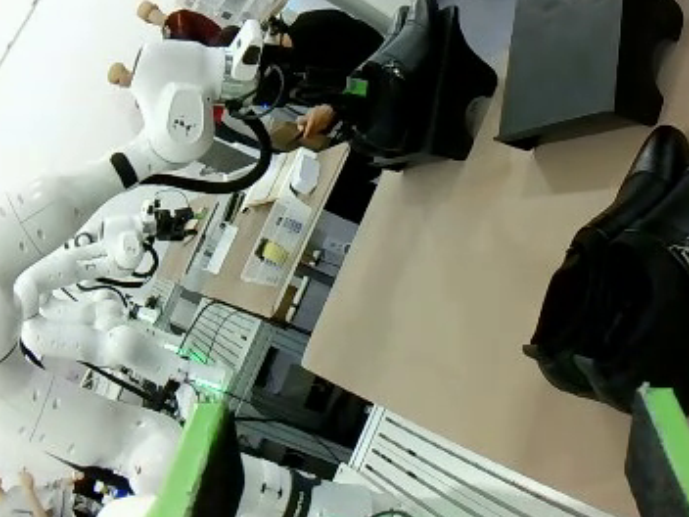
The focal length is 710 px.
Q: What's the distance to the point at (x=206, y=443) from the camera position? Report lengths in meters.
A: The depth is 0.140 m.
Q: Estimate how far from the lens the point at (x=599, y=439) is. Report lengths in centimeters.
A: Approximately 57.8 cm.
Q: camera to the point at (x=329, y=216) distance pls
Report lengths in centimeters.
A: I'd say 243.9 cm.
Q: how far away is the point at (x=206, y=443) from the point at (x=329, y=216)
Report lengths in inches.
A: Estimated: 90.8 in.
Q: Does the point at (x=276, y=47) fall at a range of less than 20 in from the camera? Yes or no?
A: No
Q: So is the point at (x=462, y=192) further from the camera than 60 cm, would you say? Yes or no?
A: Yes
